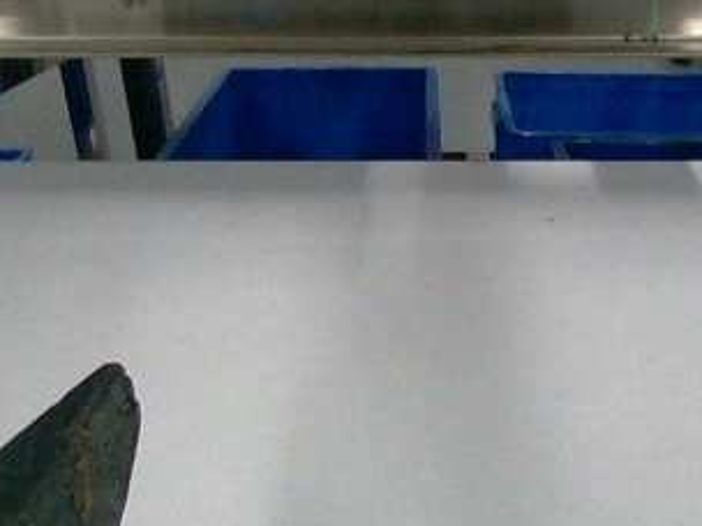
Q1. How far back from the lens is the point at (483, 271)?
A1. 44.9 cm

Q2. The point at (331, 446) is how far from the camera?
A2. 36.6 cm

Q3. The point at (698, 427) and the point at (169, 328): which one is nearer to the camera?
A3. the point at (698, 427)

Q4. I'm trying to figure out if the point at (391, 250) or the point at (432, 356) is closer to the camera. Which?
A4. the point at (432, 356)

